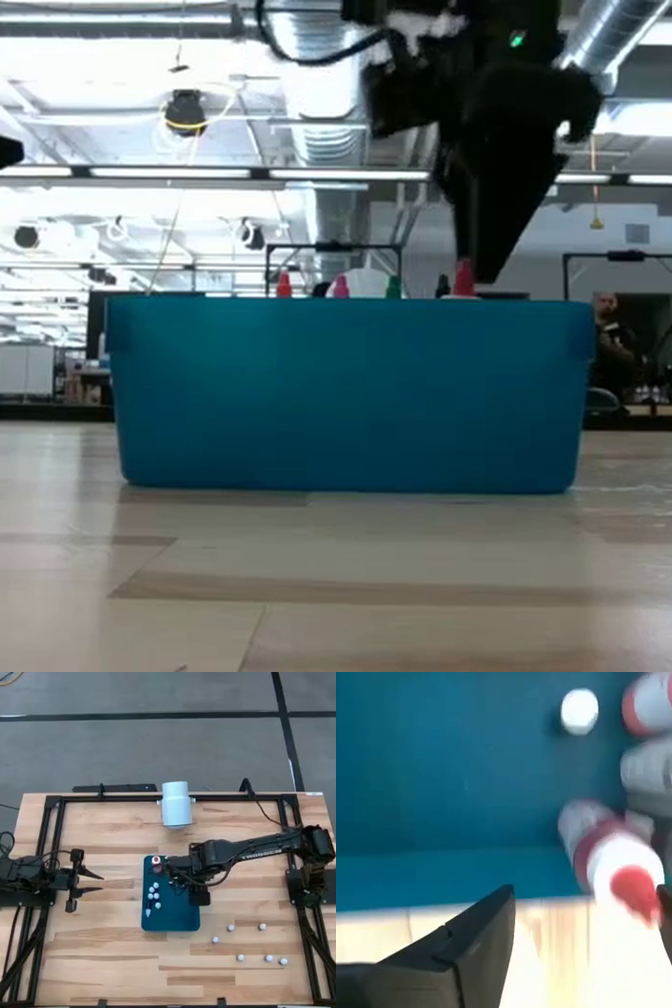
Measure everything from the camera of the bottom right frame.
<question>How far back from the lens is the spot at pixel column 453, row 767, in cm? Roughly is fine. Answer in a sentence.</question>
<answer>The spot at pixel column 453, row 767 is at a depth of 20 cm.</answer>
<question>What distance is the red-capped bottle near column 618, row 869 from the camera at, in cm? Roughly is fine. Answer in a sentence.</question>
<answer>The distance from the camera to the red-capped bottle near column 618, row 869 is 11 cm.</answer>
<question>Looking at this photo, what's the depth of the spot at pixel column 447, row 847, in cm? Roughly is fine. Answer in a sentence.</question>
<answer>The camera is separated from the spot at pixel column 447, row 847 by 21 cm.</answer>
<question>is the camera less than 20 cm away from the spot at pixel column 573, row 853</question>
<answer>yep</answer>
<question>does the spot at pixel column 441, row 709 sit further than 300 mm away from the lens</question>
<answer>nope</answer>
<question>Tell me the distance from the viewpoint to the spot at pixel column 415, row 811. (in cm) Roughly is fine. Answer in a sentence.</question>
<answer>The range from the camera to the spot at pixel column 415, row 811 is 21 cm.</answer>
